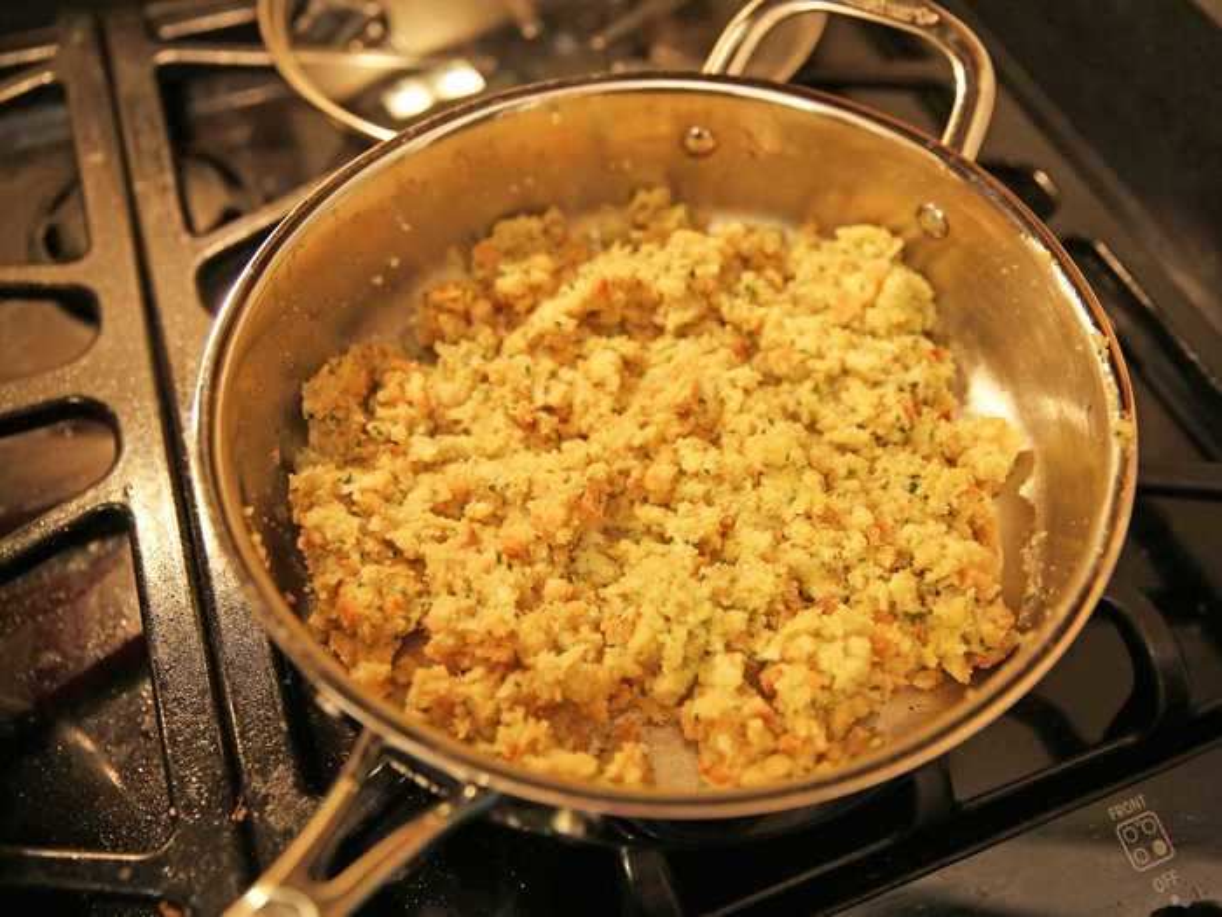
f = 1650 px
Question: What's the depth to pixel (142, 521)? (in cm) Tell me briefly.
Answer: Looking through the camera, pixel (142, 521) is about 52.5 cm away.

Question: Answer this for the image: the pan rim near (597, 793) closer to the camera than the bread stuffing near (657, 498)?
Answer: Yes

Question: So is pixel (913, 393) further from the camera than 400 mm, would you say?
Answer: Yes

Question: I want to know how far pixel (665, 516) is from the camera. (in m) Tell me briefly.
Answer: From the lens, pixel (665, 516) is about 0.534 m away.

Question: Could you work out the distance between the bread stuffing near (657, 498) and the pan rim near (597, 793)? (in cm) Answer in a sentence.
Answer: The Euclidean distance from the bread stuffing near (657, 498) to the pan rim near (597, 793) measures 13.1 cm.

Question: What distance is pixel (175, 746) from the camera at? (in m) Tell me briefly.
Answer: Along the camera's viewing axis, pixel (175, 746) is 0.489 m out.

